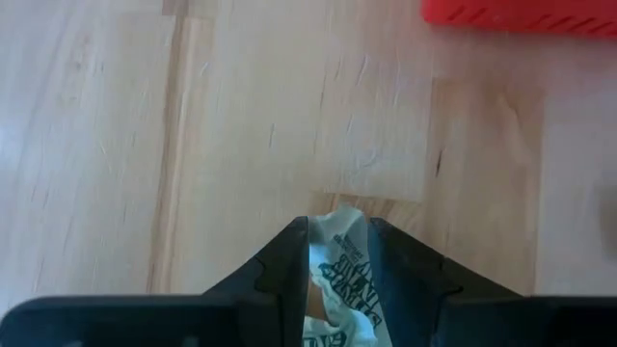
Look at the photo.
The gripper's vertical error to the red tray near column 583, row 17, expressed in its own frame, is 70 millimetres up.
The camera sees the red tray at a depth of 101 millimetres.
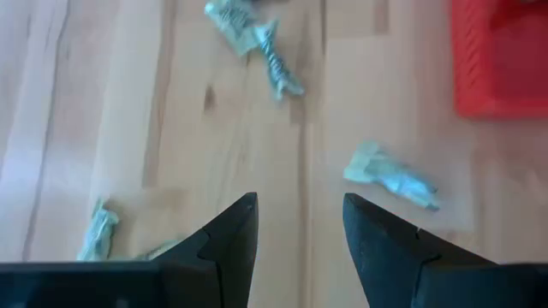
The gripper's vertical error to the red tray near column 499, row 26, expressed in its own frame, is 74 millimetres up.
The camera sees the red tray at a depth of 174 millimetres.
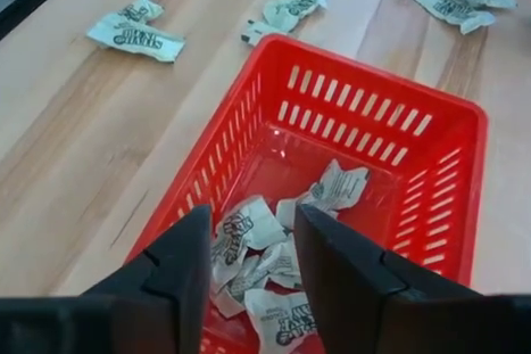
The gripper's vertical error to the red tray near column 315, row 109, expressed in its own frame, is 10 millimetres up.
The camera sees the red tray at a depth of 208 millimetres.
